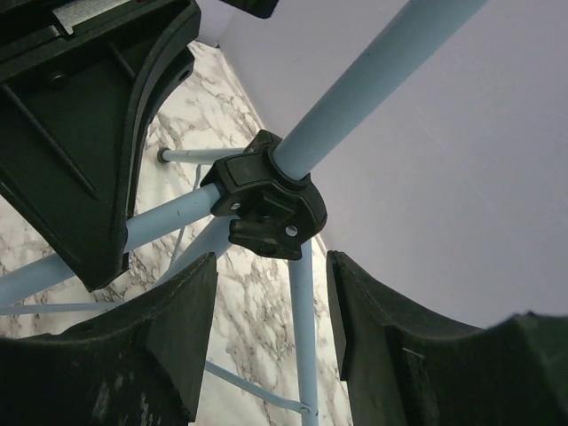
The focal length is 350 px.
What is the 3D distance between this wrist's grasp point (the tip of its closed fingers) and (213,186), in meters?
0.041

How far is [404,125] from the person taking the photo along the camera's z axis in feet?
1.619

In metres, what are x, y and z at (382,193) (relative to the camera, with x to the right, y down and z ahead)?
(0.142, -0.034, 0.519)

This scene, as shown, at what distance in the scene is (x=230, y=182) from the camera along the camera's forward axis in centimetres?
14.8

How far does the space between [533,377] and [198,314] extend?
0.327 ft

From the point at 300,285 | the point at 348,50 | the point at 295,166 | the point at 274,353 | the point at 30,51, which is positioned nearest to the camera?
the point at 30,51

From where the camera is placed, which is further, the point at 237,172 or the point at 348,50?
the point at 348,50

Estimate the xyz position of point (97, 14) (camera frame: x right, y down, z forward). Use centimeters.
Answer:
(-6.9, -7.3, 12.5)

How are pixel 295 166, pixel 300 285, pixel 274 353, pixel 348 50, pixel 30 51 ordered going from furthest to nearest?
pixel 348 50, pixel 274 353, pixel 300 285, pixel 295 166, pixel 30 51

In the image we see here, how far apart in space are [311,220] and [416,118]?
0.385 meters

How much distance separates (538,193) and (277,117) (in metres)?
0.438

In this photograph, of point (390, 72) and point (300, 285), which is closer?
point (390, 72)

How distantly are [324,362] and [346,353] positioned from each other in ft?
1.191

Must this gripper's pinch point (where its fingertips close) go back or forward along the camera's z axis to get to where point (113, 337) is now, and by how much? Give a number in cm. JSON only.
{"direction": "back", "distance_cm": 8.5}

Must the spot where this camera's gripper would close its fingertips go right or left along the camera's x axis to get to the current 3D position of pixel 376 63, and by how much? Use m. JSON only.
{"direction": "right", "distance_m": 0.039}

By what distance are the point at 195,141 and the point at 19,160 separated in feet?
1.327

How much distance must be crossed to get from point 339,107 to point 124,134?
86 millimetres

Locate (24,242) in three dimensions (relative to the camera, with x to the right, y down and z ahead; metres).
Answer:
(-0.230, 0.024, 0.302)

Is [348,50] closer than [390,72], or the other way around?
[390,72]

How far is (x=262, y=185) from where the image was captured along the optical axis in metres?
0.153

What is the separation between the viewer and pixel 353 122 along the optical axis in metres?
0.143

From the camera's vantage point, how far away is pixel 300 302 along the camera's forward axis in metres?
0.203

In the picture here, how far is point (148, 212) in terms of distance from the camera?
0.152 meters

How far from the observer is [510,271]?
1.333ft

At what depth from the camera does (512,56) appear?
40.2 centimetres

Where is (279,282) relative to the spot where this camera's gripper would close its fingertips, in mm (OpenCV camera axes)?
(-4, 70, 318)

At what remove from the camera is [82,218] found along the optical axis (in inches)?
5.43
